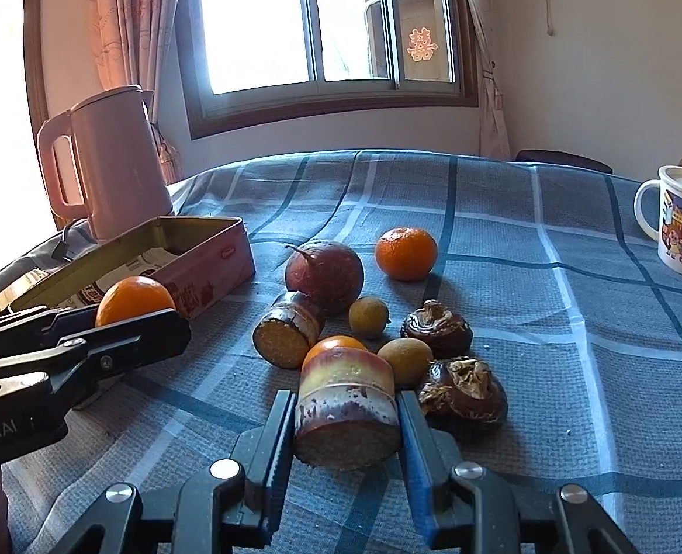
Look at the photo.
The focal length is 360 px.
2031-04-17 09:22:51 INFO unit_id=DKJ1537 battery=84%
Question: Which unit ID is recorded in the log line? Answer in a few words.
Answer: DKJ1537

Question: What is the depth value of the tablecloth near x=602, y=373?
Answer: The tablecloth near x=602, y=373 lies at roughly 15.8 cm from the camera.

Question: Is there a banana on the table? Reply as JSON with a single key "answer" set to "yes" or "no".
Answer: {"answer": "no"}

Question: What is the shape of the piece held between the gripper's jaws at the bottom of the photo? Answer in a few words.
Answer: A short cylinder

Question: What's the camera's distance to the kettle near x=116, y=157?
Answer: The z-distance from the camera to the kettle near x=116, y=157 is 42.1 cm.

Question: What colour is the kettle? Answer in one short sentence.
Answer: The kettle is pink.

